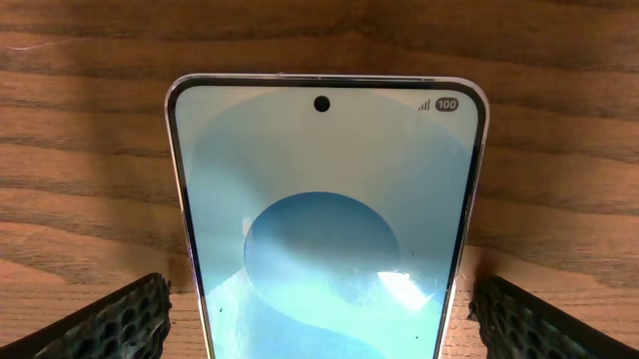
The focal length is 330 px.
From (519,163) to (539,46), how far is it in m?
0.027

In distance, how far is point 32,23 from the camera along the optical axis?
73 mm

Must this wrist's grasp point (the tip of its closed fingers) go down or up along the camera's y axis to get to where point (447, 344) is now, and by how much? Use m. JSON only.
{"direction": "down", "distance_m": 0.020}

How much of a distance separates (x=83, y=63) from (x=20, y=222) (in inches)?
2.10

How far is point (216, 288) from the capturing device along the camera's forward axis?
90 millimetres

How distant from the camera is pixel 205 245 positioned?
85 millimetres

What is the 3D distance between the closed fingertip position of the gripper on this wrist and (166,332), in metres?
0.054

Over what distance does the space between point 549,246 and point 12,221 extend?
6.01 inches

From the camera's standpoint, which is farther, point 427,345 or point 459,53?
point 427,345

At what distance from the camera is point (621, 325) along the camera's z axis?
0.098m

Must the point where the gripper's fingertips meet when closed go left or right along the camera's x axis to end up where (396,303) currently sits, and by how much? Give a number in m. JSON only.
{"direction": "right", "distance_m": 0.021}

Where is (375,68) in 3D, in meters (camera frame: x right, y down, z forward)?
(0.012, -0.025, 0.074)

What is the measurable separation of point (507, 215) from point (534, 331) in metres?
0.028

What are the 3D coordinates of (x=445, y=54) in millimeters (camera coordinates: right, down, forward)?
(28, -28, 72)

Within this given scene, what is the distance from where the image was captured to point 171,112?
2.83 inches

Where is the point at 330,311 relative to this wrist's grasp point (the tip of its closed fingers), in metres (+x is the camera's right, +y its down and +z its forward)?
(0.003, 0.003, -0.005)

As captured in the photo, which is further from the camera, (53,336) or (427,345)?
(427,345)

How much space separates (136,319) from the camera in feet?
0.276

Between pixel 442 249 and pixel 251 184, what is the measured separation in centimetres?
5.0

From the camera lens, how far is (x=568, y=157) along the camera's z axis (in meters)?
0.079

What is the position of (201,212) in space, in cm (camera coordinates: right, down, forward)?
(-3.0, 0.8, 8.1)

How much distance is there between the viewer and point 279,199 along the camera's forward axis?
7.8 centimetres

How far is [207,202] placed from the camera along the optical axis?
7.9cm

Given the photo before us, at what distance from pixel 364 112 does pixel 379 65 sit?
13 mm
